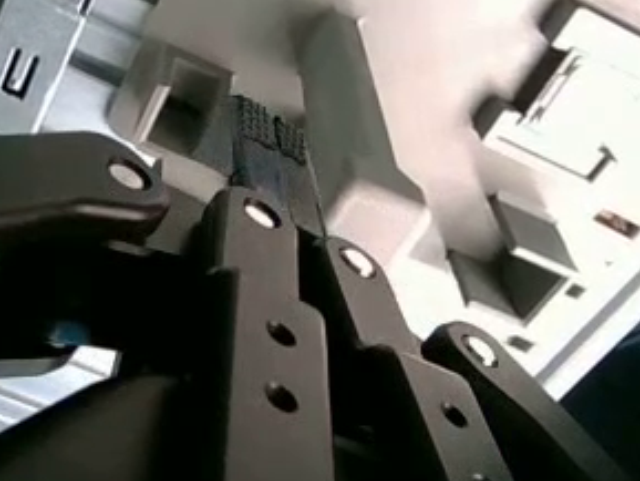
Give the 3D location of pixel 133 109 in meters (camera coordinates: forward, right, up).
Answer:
(0.367, -0.079, 0.056)

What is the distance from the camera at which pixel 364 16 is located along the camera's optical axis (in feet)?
1.173

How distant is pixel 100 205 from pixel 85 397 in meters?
0.031

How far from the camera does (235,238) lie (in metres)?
0.116

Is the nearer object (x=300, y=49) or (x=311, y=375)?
(x=311, y=375)

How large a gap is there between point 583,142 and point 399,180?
0.163 m

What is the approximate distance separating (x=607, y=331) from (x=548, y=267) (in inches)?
4.11

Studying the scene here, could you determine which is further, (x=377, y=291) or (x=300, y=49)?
(x=300, y=49)

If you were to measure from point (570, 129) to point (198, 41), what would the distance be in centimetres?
15.9

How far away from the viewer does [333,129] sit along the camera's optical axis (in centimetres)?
28.6

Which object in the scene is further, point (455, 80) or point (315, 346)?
point (455, 80)

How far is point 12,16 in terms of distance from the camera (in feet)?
0.577

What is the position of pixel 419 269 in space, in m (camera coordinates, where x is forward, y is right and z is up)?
(0.439, 0.047, -0.014)

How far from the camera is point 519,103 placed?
14.96 inches

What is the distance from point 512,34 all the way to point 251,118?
22.8 cm

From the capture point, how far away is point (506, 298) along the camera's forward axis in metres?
0.413

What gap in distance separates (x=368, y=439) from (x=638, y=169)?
13.47 inches

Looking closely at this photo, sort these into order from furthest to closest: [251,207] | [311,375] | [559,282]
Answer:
[559,282] > [251,207] > [311,375]

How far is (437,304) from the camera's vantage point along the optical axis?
452 mm

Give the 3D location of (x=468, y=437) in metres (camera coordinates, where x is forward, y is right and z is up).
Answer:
(0.101, 0.016, -0.022)

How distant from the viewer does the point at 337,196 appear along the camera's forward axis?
242 millimetres

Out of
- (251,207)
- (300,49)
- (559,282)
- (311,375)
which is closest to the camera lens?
(311,375)

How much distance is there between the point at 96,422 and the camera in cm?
8.1
